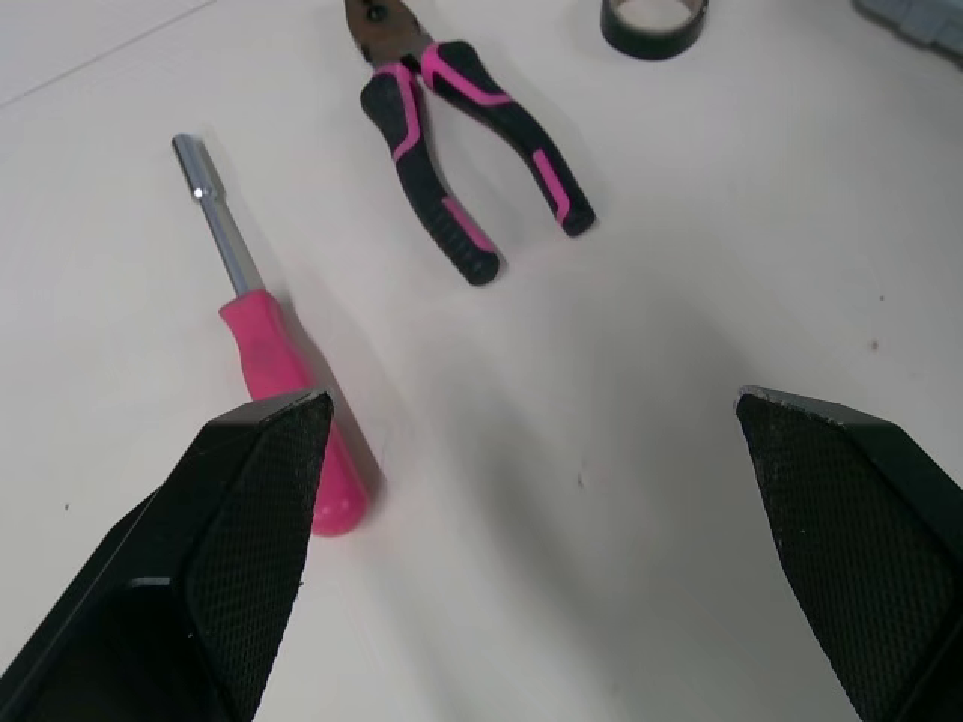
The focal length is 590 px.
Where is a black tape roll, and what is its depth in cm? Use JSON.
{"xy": [647, 44], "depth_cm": 22.8}
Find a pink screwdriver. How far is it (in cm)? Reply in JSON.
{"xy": [276, 367], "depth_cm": 18.5}
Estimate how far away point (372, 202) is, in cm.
21.9
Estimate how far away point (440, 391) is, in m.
0.193
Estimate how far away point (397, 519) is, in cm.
17.9
